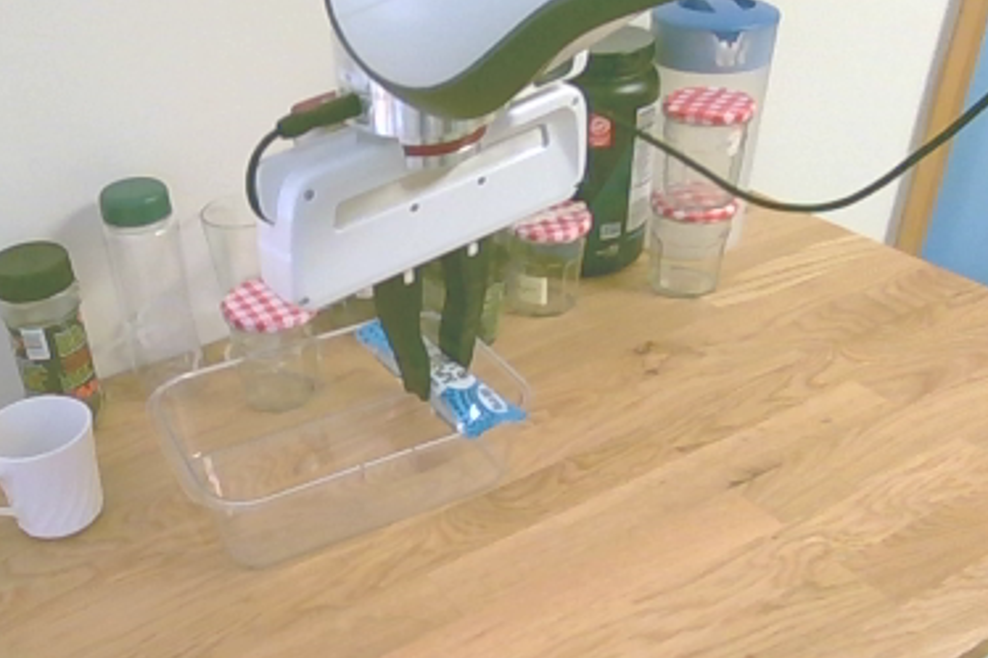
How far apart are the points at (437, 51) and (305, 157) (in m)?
0.158
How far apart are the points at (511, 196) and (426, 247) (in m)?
0.060
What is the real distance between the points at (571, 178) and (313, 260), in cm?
17.4
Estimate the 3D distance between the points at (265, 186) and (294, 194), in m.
0.016
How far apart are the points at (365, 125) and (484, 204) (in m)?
0.092
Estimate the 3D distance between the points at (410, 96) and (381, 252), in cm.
16.9
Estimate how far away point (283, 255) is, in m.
0.518
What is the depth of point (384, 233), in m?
0.540
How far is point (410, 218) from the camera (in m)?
0.545
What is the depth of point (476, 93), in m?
0.368
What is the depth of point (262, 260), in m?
0.541
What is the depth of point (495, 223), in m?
0.580
